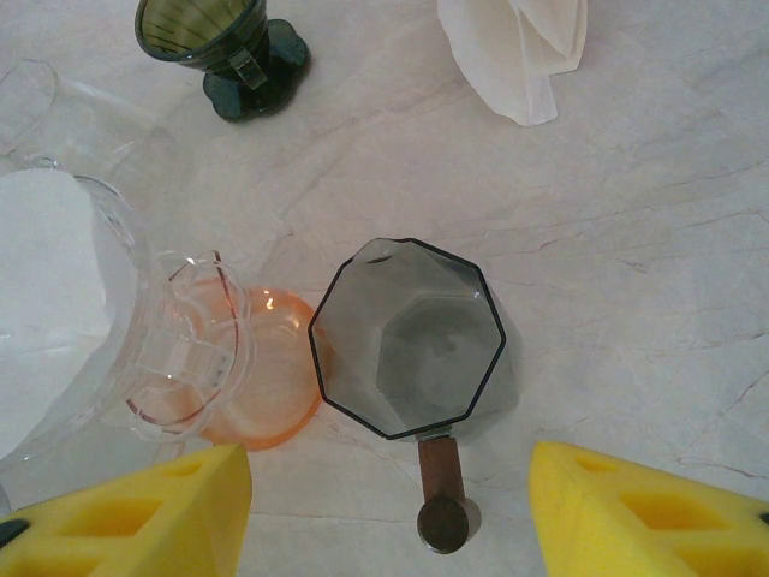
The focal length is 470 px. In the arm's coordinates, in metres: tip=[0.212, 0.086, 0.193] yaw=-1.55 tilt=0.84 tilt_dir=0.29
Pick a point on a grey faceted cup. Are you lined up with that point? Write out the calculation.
Grey faceted cup: pixel (409, 337)
Spot straight below the gripper: (465, 462)
Gap right in the image ~ -0.018 m
Gap up in the image ~ 0.050 m
Image right, in the arm's axes = (cos(yaw), sin(yaw)) = (cos(-1.55), sin(-1.55)) = (0.021, -1.000)
Image up, in the arm's axes = (-sin(yaw), cos(yaw)) = (1.000, 0.021)
Move = gap right * image right + gap up * image up = -0.018 * (0.021, -1.000) + 0.050 * (1.000, 0.021) = (0.050, 0.019) m
Goal = tip + move = (0.212, 0.086) + (0.050, 0.019) = (0.262, 0.105) m
Distance to move = sqrt(0.050**2 + 0.019**2) = 0.053 m
Lined up (within 0.02 m)? 0.053 >= 0.02, so no
